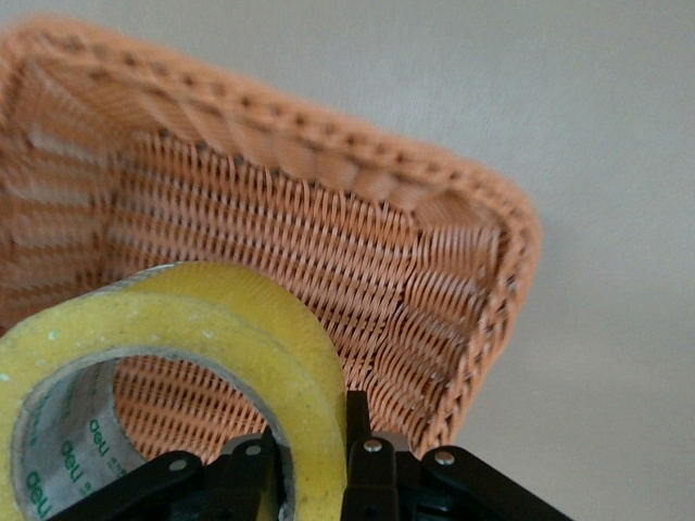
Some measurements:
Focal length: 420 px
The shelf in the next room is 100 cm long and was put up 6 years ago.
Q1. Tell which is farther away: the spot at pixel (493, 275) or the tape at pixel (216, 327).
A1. the spot at pixel (493, 275)

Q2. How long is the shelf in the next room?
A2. The shelf in the next room is 100 cm long.

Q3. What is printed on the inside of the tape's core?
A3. Green "deli" lettering

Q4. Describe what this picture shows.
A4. A black gripper holds a roll of yellow tape over an orange-brown woven basket on a plain grey surface.

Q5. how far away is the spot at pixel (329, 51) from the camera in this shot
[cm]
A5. 21.9 centimeters

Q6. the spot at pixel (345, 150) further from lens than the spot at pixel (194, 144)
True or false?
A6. false

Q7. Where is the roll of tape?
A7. The roll of tape is in the black gripper, over part of the woven basket.

